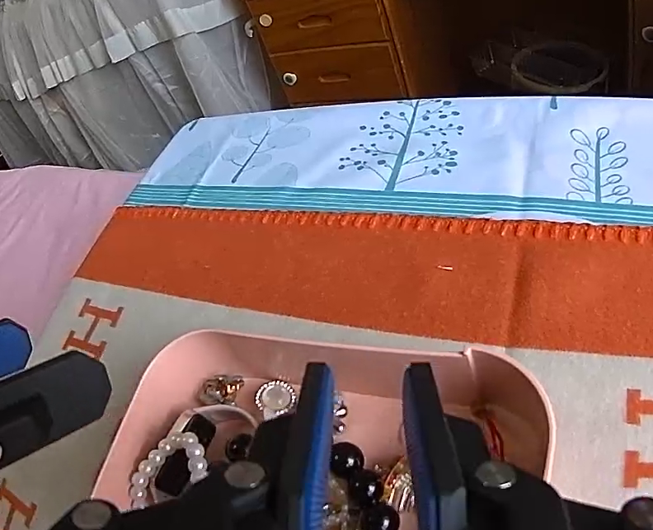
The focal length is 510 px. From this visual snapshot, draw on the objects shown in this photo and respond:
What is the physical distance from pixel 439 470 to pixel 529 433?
0.334ft

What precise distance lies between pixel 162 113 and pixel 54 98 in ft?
1.49

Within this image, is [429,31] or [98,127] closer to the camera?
[429,31]

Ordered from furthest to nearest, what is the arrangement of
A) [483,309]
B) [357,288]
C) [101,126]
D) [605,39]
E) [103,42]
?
[101,126]
[103,42]
[605,39]
[357,288]
[483,309]

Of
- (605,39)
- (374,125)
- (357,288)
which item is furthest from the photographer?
(605,39)

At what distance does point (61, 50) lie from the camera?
123.8 centimetres

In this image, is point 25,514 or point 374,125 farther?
point 374,125

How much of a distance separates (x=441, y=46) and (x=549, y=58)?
10.69 inches

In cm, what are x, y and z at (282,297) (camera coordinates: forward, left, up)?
(28.5, 2.5, -1.8)

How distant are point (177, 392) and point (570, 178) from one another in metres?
0.24

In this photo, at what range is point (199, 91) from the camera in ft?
3.88

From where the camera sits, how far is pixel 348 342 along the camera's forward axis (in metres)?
0.25

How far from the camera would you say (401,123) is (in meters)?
0.35

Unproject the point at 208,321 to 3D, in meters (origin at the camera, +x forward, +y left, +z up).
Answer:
(0.293, 0.070, -0.033)

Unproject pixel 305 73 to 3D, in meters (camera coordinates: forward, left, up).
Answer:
(1.165, 0.056, 0.463)

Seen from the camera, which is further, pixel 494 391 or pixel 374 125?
pixel 374 125

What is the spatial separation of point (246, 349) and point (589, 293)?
0.536 feet

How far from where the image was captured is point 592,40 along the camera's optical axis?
3.447 feet

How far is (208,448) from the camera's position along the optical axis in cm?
22.2

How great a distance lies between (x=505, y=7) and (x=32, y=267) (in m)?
1.18

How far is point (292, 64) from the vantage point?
1158 millimetres

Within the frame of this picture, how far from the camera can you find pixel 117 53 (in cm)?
115.1

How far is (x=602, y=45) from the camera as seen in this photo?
104.4 cm
